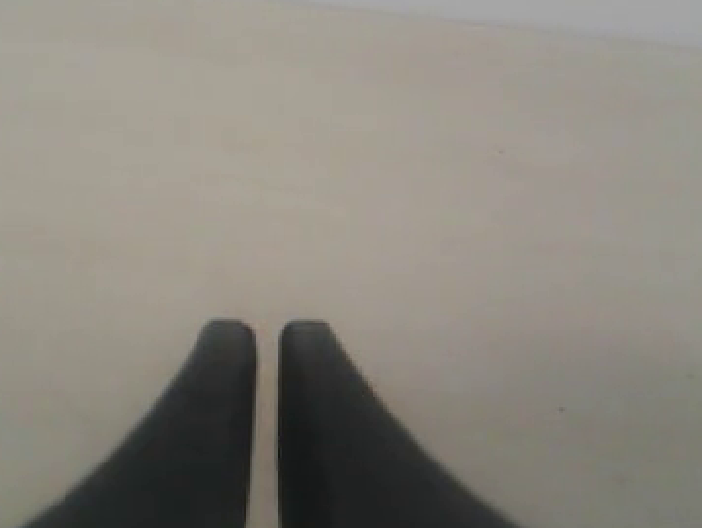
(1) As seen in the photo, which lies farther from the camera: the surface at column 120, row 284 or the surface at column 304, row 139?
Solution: the surface at column 304, row 139
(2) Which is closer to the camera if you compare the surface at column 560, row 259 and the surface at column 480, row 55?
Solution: the surface at column 560, row 259
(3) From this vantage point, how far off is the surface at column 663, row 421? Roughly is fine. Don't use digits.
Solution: forty centimetres
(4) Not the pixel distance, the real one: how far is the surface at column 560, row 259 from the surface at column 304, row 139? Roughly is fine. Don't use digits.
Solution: fifteen centimetres
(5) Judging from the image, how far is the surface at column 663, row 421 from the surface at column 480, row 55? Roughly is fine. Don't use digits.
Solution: thirty-three centimetres
